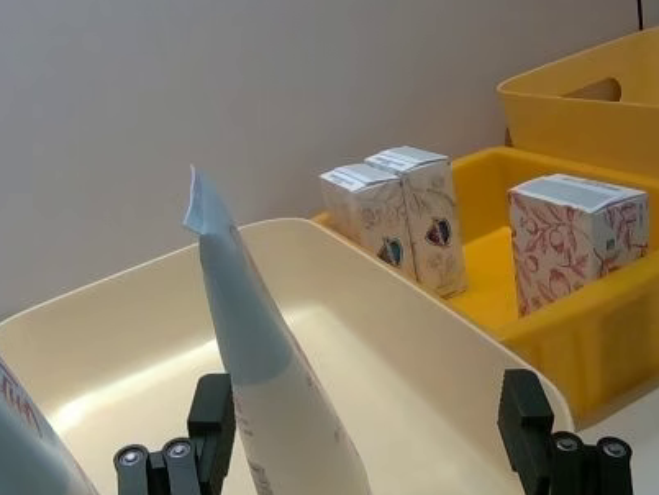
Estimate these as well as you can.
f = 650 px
As far as I can tell, pixel 166,128 is 45.1 centimeters from the camera.
The actual distance between pixel 13,430 and pixel 166,128 is close to 30.2 centimeters.
Pixel 13,430 appears at a camera distance of 18.1 centimeters.
